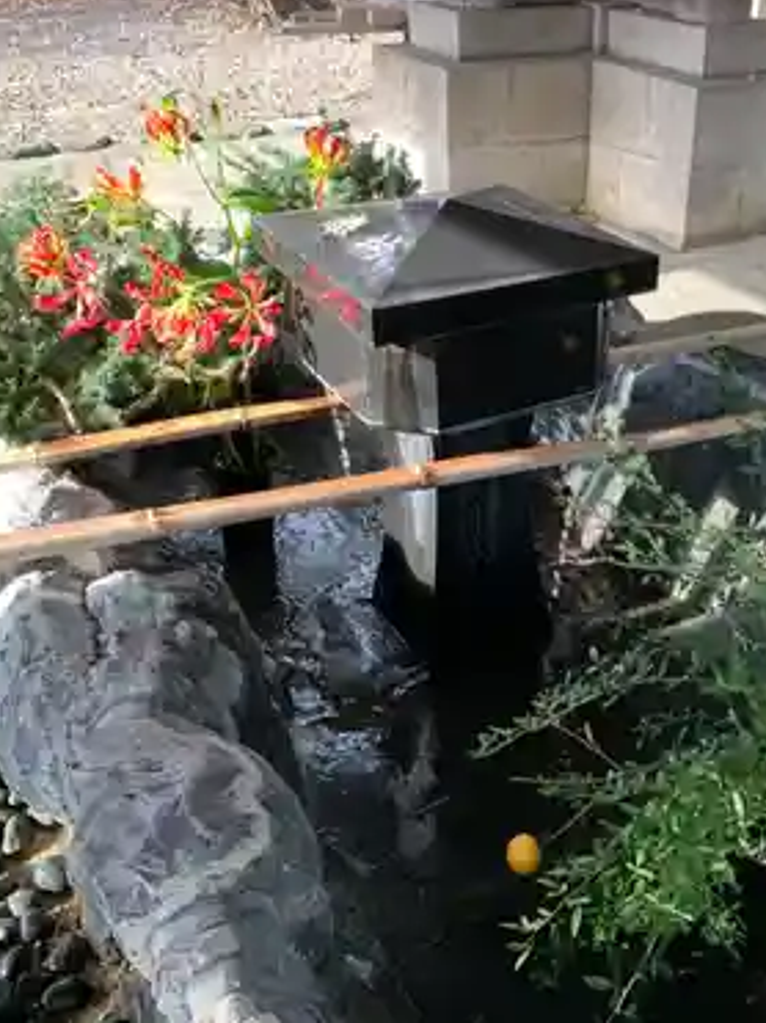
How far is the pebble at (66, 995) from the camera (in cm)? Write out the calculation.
Opposite edges: (41, 995), (92, 995)
True size ≈ 7.4 cm
Apparent size = 92 - 41 = 51 px
Focal length ≈ 1350 px
Distance from the camera = focal length * true size / apparent size = 1350 * 7.4 / 51 = 195.9 cm
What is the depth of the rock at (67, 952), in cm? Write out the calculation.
Opposite edges: (46, 954), (91, 954)
True size ≈ 6.6 cm
Apparent size = 91 - 46 = 45 px
Distance from the camera = focal length * true size / apparent size = 1350 * 6.6 / 45 = 198.0 cm
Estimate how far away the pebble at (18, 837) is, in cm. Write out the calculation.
Opposite edges: (18, 812), (18, 856)
True size ≈ 7.4 cm
Apparent size = 856 - 812 = 44 px
Distance from the camera = focal length * true size / apparent size = 1350 * 7.4 / 44 = 227.0 cm
